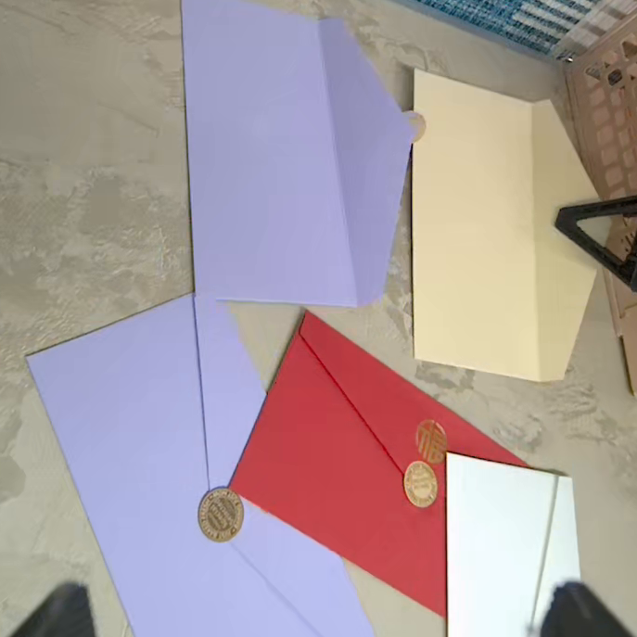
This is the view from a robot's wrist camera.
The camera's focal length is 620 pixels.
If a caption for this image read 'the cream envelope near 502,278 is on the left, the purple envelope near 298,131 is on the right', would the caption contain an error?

yes

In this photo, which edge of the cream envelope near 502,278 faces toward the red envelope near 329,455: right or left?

left

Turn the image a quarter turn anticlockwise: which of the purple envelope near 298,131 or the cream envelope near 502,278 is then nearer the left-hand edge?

the purple envelope

